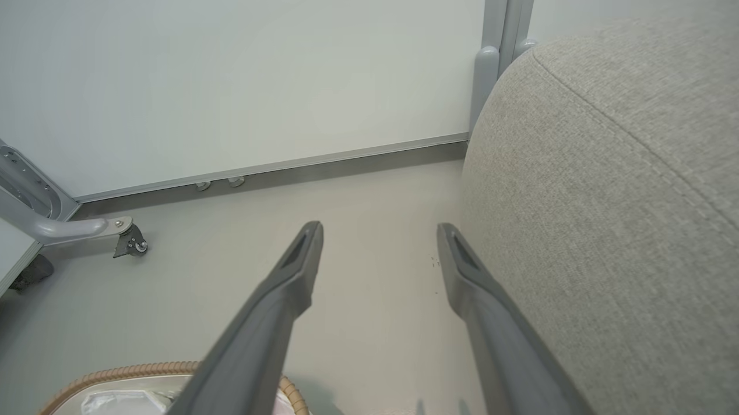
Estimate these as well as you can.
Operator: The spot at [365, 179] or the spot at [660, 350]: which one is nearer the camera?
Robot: The spot at [660, 350]
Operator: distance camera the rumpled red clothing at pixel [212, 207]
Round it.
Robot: Rumpled red clothing not found
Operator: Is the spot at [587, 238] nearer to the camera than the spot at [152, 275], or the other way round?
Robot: The spot at [587, 238]
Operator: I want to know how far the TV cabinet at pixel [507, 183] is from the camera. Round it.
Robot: Not in this picture
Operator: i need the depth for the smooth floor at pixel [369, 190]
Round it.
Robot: 61 cm
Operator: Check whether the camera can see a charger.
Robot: No
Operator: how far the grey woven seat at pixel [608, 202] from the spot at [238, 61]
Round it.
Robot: 52 cm
